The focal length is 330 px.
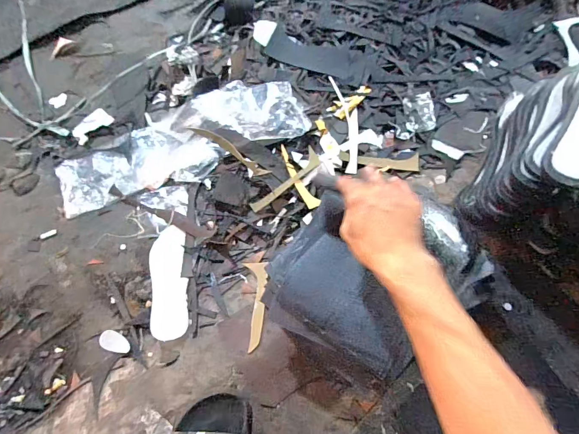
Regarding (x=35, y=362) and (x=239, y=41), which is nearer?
(x=35, y=362)

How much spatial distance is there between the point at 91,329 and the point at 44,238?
8.67 inches

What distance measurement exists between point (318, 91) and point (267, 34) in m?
0.20

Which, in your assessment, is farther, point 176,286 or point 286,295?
point 176,286

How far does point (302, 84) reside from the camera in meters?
0.77

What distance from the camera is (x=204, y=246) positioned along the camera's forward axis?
26.34 inches

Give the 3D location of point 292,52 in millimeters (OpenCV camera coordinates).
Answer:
(6, -390, 790)

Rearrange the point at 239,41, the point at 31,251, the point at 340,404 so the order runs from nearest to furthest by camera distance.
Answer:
the point at 340,404, the point at 31,251, the point at 239,41

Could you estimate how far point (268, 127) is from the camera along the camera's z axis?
0.73 metres

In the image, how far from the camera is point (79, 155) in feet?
2.42

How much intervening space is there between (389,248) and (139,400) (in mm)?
473

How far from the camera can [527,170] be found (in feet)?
1.50

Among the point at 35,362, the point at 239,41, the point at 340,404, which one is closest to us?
the point at 340,404

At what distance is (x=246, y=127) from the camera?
2.414ft

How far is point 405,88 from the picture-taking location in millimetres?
746

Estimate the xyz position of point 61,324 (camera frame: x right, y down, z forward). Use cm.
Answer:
(-42.7, 20.0, 61.1)

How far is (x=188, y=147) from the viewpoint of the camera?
2.361ft

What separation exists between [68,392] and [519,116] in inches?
35.03

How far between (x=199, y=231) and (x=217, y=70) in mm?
388

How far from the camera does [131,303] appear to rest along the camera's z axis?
0.62 meters

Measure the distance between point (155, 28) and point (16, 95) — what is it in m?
0.37

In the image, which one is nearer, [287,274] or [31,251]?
[287,274]

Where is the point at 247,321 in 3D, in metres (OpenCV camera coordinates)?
(-0.073, 0.183, 0.583)
